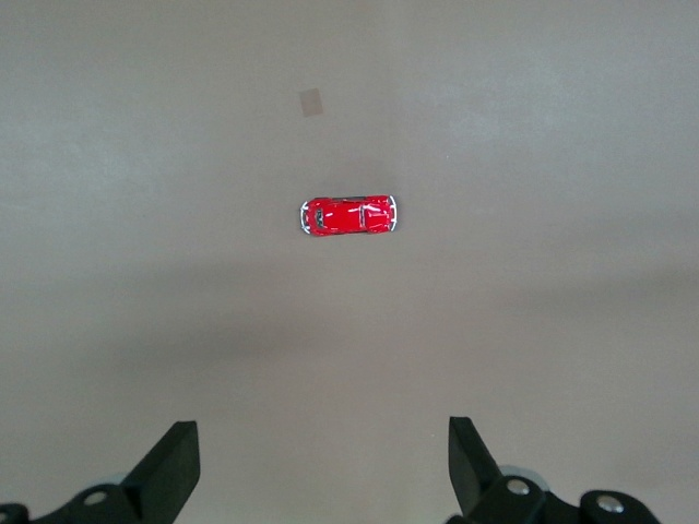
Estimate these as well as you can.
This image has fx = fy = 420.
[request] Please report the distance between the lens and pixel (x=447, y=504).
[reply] Approximately 62.7cm
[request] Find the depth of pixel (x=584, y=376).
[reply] Approximately 58.0cm
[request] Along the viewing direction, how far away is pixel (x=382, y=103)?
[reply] Approximately 50.2cm
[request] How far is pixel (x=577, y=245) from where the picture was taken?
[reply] Approximately 54.0cm
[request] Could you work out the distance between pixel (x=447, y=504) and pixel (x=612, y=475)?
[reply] Approximately 24.5cm
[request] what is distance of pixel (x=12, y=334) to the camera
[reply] Approximately 56.4cm
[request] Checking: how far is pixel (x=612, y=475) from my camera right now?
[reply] Approximately 61.6cm
